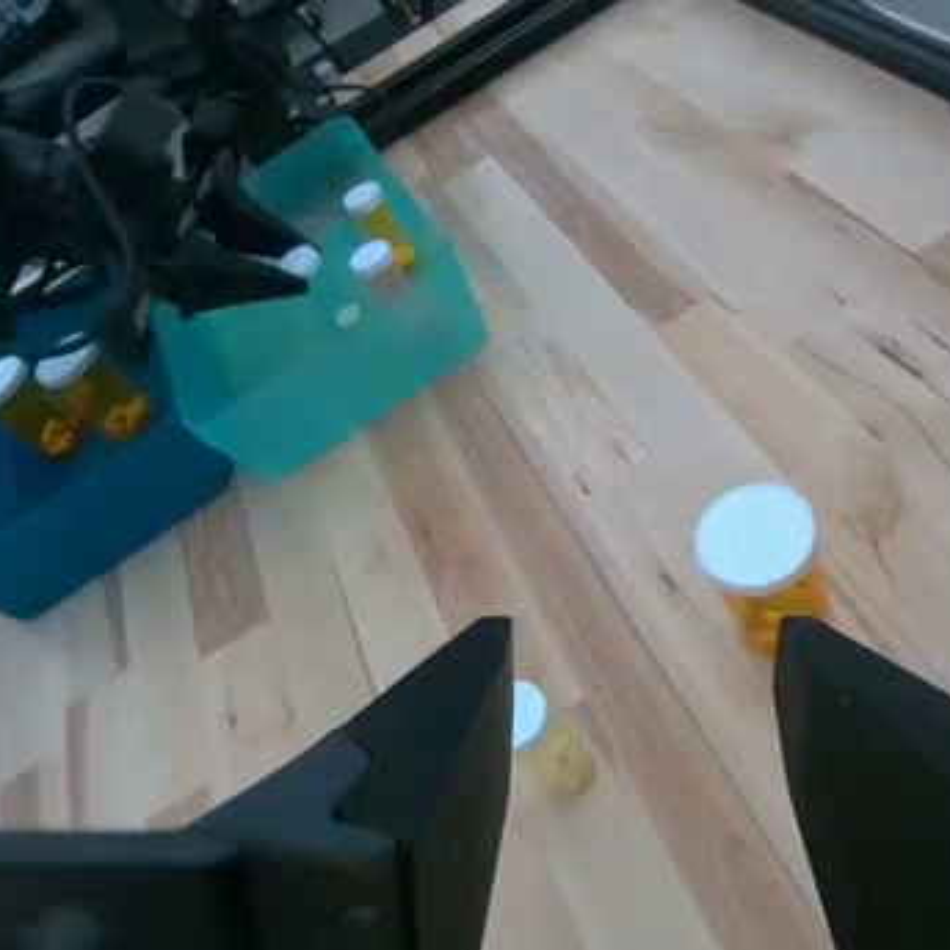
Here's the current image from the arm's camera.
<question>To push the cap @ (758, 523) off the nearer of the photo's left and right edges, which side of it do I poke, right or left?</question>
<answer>left</answer>
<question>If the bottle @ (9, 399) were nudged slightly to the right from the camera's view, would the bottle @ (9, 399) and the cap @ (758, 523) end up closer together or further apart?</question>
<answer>closer together</answer>
